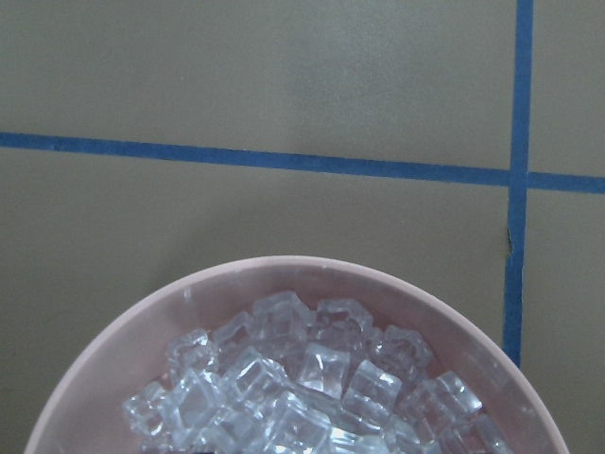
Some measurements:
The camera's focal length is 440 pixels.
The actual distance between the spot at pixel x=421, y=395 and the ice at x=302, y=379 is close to 53 mm.
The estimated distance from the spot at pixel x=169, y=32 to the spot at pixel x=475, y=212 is 226 mm.
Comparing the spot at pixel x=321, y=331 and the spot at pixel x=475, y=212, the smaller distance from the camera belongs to the spot at pixel x=321, y=331.
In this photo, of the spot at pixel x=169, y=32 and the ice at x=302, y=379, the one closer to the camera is the ice at x=302, y=379.
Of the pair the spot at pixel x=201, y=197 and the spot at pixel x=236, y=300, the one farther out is the spot at pixel x=201, y=197.
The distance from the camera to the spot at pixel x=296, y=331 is 206 mm.
